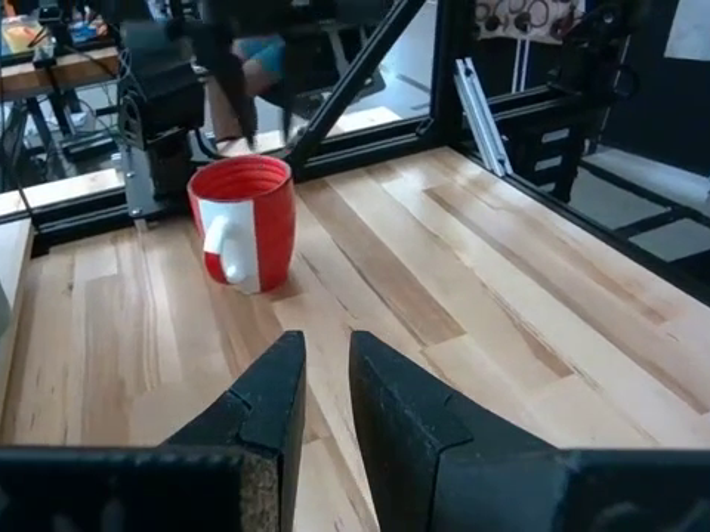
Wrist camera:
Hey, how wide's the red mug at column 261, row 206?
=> Around 81 millimetres, I'd say.
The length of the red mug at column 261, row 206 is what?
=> Probably 122 millimetres.
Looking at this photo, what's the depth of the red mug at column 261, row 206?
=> About 381 millimetres.
